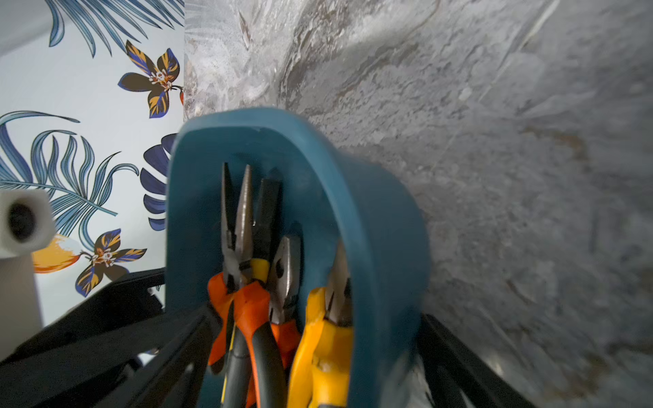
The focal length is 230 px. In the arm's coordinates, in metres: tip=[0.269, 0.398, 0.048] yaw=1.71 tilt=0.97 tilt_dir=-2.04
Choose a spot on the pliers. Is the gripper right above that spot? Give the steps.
Pliers: at (239, 296)
Spot straight below the gripper: (317, 330)
Offset right in the image ≈ -0.060 m
Offset up in the image ≈ -0.002 m
Image right, in the arm's axes = (cos(yaw), sin(yaw)) = (cos(1.71), sin(1.71)) = (-0.139, 0.990)
Image up, in the arm's axes = (-sin(yaw), cos(yaw)) = (-0.990, -0.139)
Move = offset right · image right + offset up · image up = -0.060 · (-0.139, 0.990) + (-0.002) · (-0.990, -0.139) = (0.010, -0.059) m
Goal = tip + move = (0.269, 0.398) + (0.010, -0.059) = (0.279, 0.339) m
Distance to move = √(0.010² + (-0.059)²) = 0.060 m
Lined up (within 0.02 m)? 0.060 ≥ 0.02, so no
